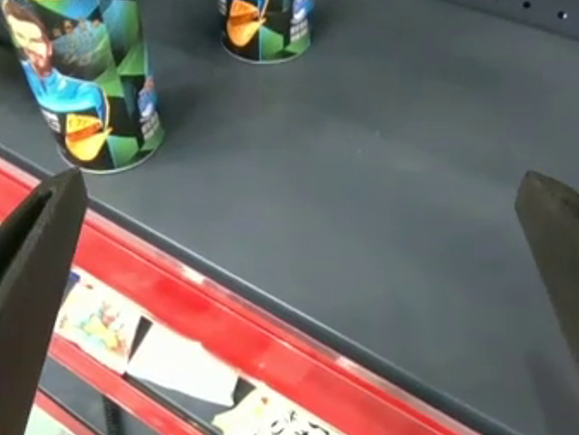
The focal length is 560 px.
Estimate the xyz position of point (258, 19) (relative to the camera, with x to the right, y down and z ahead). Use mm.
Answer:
(-20, -126, 359)

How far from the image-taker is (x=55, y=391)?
41.74 inches

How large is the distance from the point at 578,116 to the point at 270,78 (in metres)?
0.20

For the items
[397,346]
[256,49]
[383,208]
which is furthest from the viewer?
[256,49]

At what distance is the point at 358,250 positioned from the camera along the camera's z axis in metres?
0.29

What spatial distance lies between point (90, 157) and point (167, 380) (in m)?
0.41

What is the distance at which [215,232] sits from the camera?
11.82 inches

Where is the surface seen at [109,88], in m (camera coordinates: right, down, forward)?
(-0.093, -0.066, 0.283)

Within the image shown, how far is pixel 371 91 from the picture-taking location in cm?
37.3

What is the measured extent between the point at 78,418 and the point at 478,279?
95.7 cm

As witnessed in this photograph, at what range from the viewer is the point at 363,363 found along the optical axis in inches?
10.28

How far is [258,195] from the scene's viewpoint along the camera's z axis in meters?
0.32

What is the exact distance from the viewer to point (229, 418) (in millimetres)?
625

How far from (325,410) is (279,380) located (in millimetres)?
26

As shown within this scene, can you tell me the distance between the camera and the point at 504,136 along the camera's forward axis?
34.9 cm

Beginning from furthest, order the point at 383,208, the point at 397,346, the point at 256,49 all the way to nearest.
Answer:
the point at 256,49
the point at 383,208
the point at 397,346

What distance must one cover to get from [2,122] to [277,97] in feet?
0.59

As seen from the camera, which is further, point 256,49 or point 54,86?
point 256,49

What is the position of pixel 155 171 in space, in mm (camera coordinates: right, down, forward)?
(-79, -27, 327)

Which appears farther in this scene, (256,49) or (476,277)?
(256,49)

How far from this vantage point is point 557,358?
261mm

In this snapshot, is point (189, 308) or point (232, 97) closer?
point (189, 308)

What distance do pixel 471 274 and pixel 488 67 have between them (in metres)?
0.17
